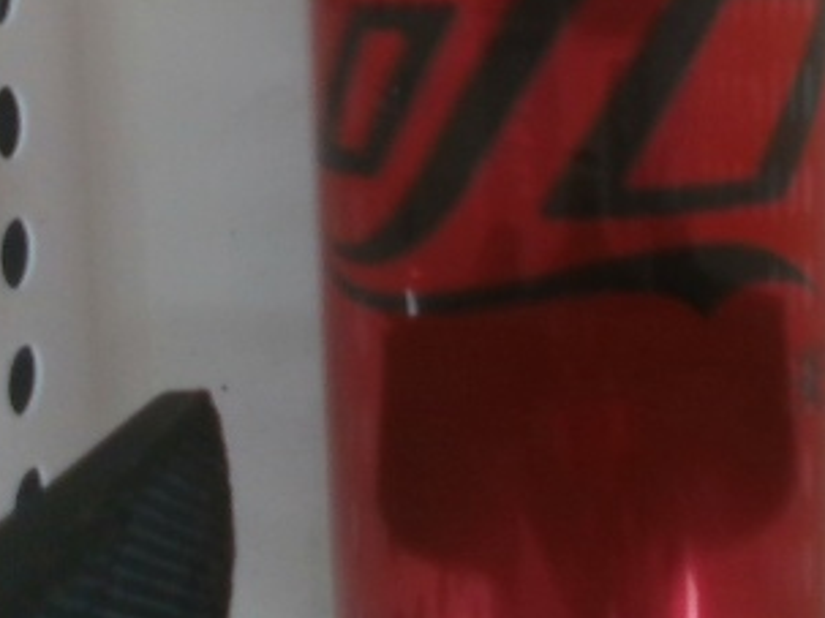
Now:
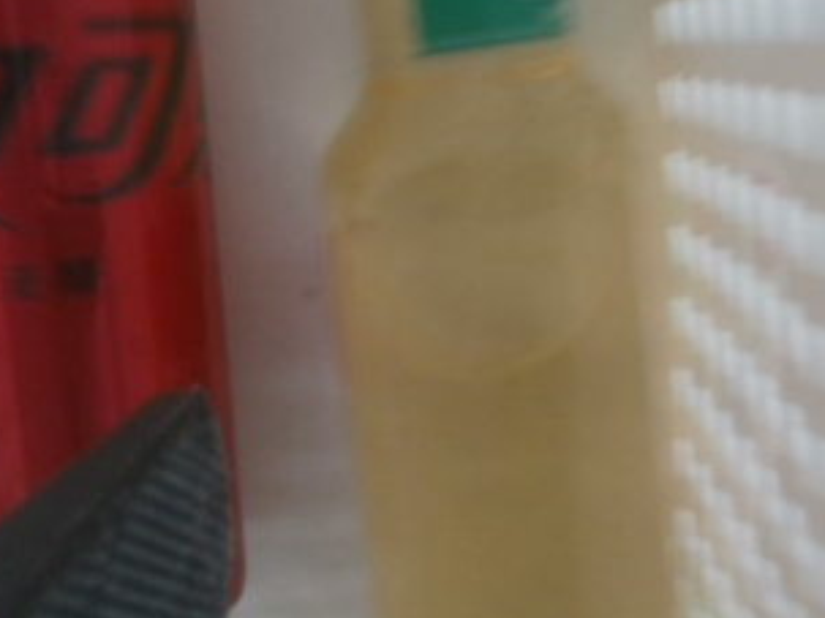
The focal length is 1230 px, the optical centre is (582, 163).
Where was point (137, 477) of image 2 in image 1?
on the gripper
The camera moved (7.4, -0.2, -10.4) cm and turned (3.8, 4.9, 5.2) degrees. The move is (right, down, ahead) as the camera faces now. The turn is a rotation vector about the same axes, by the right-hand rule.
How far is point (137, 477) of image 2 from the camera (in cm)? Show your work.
Match in image 1: it moves with the camera, so can't triangulate
Depth by eye ≈ 9.7 cm
